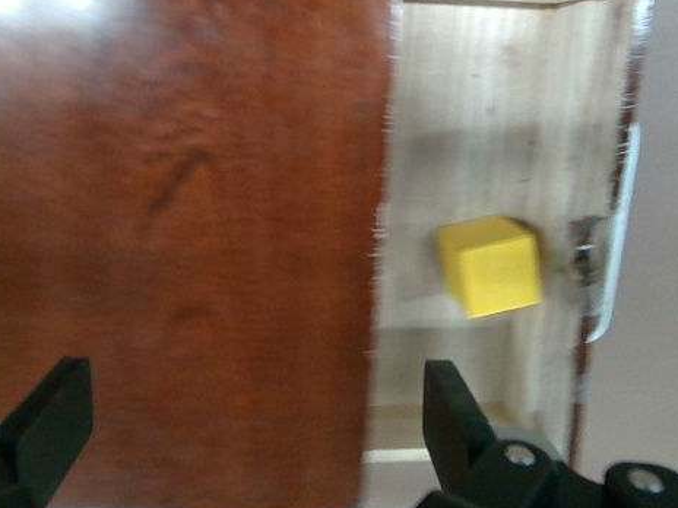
The arm's lateral step to align the jaws with the yellow block at <487, 253> is 13.6 cm to the right.
The camera sees the yellow block at <487, 253> at a depth of 36.5 cm.
